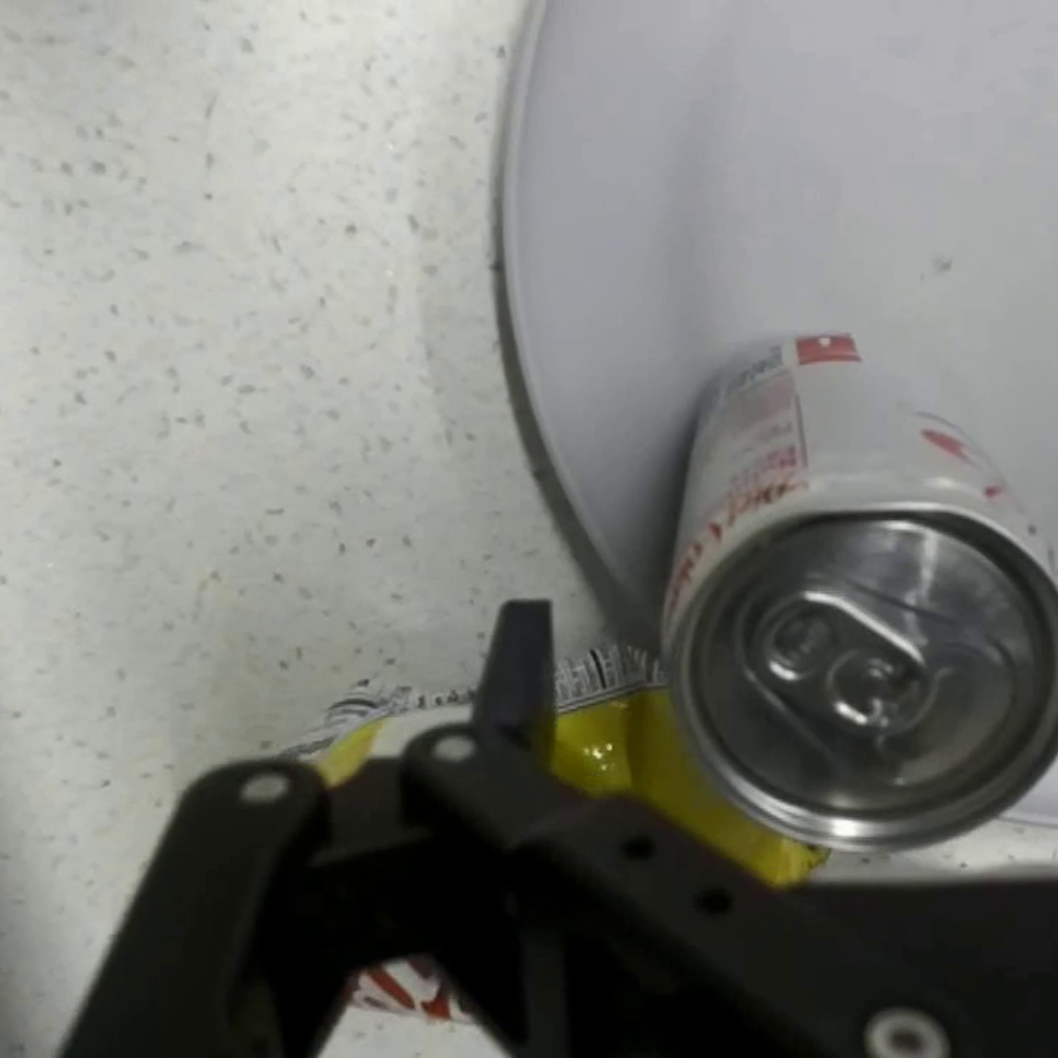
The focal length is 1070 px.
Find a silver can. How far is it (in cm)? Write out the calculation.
Position in the image: (867, 614)
Opposite edges: (666, 656), (1037, 532)
Apparent size = √((1037 - 666)² + (656 - 532)²) = 391 px
Actual size ≈ 5.3 cm
Distance from the camera = focal length × actual size / apparent size = 1070 × 5.3 / 391 = 14.5 cm
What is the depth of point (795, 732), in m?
0.15
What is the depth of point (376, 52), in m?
0.22
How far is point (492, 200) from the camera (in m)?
0.23
